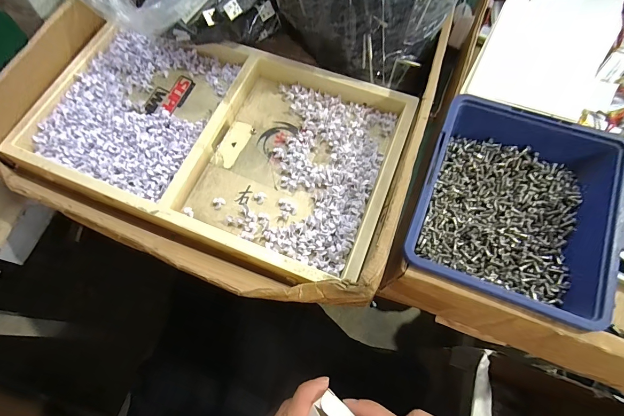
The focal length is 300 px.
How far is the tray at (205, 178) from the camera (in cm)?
27.8
